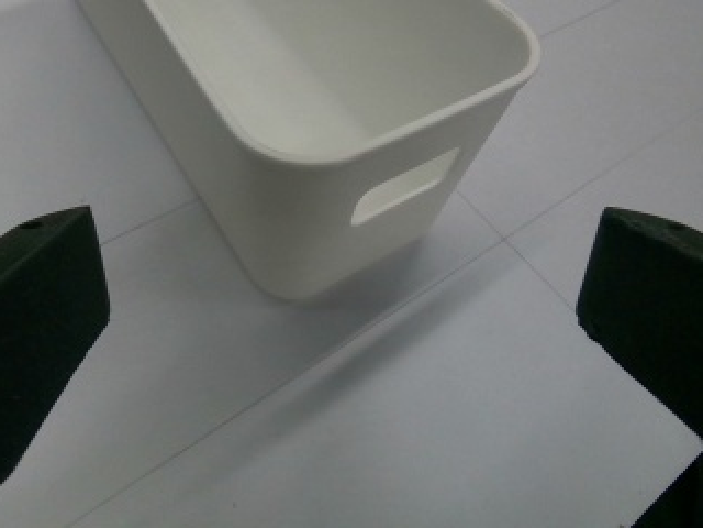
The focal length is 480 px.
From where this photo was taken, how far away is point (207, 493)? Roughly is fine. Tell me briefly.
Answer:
The z-distance from the camera to point (207, 493) is 6 in.
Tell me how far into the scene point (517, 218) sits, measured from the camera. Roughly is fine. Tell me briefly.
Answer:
The depth of point (517, 218) is 9 in.
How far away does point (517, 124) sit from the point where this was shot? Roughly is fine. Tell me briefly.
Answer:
Point (517, 124) appears at a camera distance of 10 in.
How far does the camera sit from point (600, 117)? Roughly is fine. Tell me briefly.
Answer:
The image puts point (600, 117) at a depth of 11 in.
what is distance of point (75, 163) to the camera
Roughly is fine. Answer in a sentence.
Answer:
From where the picture was taken, point (75, 163) is about 8 in away.
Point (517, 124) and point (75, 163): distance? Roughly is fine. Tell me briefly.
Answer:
The distance separating point (517, 124) and point (75, 163) is roughly 9 in.
